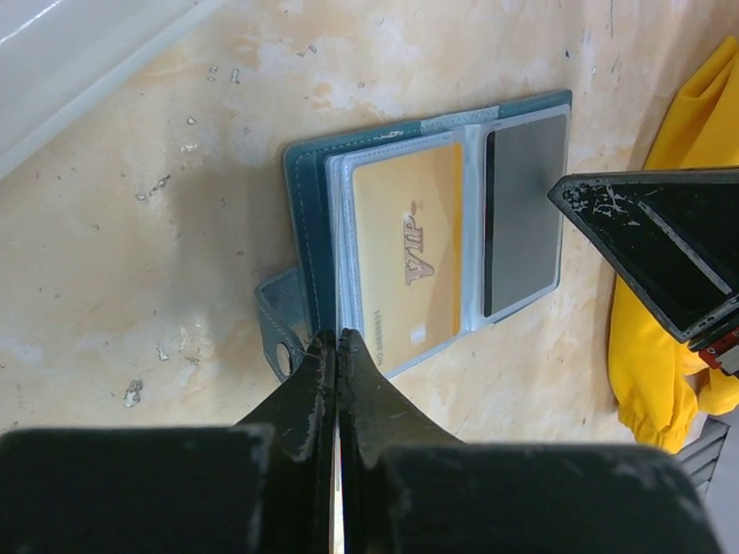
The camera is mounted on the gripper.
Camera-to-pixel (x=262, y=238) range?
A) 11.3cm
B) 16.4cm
B
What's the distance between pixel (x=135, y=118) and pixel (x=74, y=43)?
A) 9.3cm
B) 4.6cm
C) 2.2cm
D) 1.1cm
B
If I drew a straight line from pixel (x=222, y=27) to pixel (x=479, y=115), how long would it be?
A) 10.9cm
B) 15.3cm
A
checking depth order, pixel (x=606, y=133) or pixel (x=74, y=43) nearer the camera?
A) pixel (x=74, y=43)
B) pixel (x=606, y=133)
A
